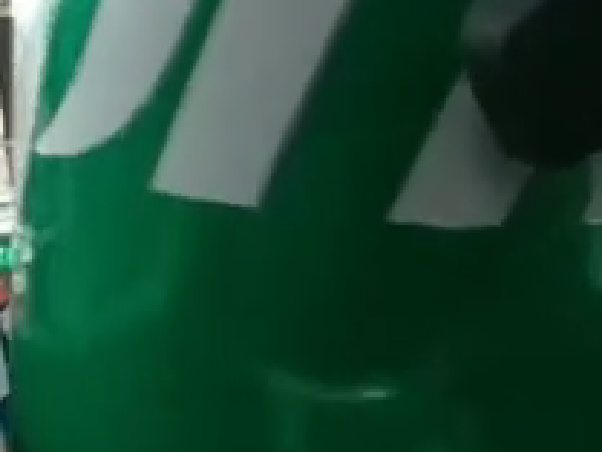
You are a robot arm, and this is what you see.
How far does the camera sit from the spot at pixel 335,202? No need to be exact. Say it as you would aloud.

Sixty-nine millimetres.

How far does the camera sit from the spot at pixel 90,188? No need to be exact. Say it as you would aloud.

Seventy-four millimetres.

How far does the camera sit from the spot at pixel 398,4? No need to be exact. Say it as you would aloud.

Sixty-four millimetres.

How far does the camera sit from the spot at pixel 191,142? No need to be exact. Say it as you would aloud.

Seventy millimetres.

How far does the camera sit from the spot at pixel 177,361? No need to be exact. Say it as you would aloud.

Seventy-four millimetres.

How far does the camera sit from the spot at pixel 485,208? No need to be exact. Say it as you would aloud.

Sixty-nine millimetres.

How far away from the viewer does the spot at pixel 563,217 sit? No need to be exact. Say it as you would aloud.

Seventy millimetres.

